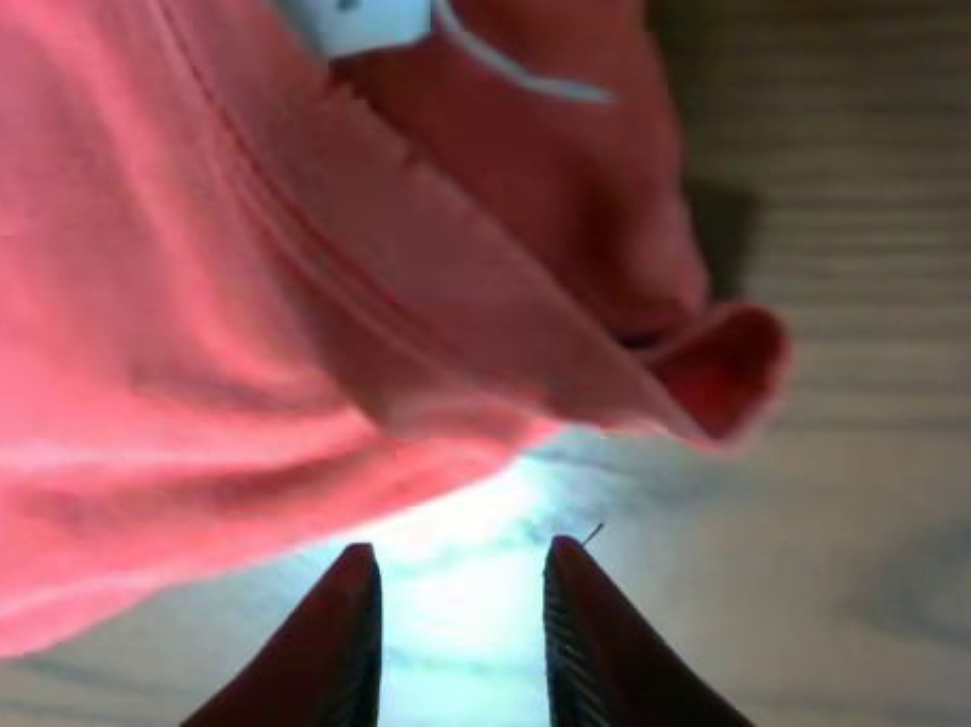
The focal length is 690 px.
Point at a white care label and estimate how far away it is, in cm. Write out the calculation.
Pixel: (359, 5)
Endpoints: (285, 11), (431, 11)
Size in the image = 431 - 285 = 146 px
Physical size ≈ 2.4 cm
Depth = focal length × physical size / size in the image = 690 × 2.4 / 146 = 11.3 cm
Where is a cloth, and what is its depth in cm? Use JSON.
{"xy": [147, 179], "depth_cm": 11.5}
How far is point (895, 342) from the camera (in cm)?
13.8
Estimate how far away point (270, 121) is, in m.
0.11
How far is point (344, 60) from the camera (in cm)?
11.3
